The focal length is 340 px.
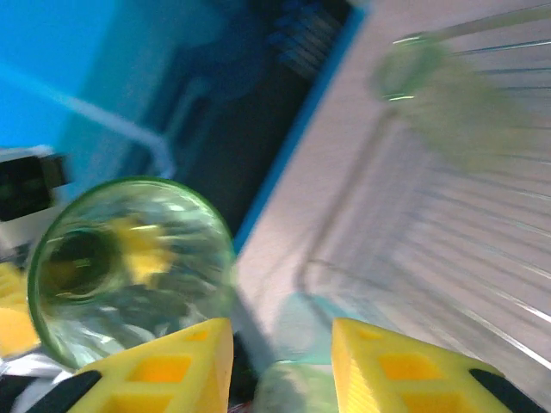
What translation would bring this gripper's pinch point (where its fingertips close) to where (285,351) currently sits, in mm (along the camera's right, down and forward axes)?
(8, 121, 277)

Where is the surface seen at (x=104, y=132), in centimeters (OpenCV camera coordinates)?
(-32.7, -14.6, 63.6)

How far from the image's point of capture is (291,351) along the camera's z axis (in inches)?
14.30

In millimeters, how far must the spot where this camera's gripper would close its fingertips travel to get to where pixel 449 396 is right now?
46

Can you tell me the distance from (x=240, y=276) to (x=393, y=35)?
54.6 centimetres

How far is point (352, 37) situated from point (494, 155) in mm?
490

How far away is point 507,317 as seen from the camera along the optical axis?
29.7cm

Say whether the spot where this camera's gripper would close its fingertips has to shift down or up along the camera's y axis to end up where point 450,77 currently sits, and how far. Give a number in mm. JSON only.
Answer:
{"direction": "up", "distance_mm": 147}

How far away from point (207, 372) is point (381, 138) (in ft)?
1.657

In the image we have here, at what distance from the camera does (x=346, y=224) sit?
511mm

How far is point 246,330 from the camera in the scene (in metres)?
0.617

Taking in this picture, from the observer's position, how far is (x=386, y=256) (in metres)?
0.429

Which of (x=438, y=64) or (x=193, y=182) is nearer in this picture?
(x=438, y=64)

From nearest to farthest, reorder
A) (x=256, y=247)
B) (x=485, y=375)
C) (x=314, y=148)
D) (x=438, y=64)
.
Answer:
1. (x=485, y=375)
2. (x=438, y=64)
3. (x=314, y=148)
4. (x=256, y=247)

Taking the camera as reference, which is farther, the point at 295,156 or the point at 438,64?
the point at 295,156

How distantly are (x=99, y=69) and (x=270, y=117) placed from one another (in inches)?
13.63

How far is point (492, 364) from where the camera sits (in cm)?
29.4

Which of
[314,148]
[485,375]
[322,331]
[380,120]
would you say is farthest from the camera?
[314,148]

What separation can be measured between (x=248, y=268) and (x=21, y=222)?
0.503m

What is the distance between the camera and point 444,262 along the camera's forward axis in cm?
36.3

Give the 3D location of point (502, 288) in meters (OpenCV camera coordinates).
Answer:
(0.209, 0.073, 0.309)

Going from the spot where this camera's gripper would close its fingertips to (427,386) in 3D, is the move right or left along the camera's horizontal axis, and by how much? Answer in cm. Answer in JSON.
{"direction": "right", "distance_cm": 2.5}

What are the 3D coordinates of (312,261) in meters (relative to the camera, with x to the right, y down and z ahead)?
(0.058, 0.083, 0.541)

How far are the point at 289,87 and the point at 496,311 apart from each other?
60.2cm

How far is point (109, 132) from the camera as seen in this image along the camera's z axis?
2.095 ft

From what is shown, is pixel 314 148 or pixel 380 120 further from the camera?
pixel 314 148

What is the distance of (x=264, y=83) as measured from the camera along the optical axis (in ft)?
2.378
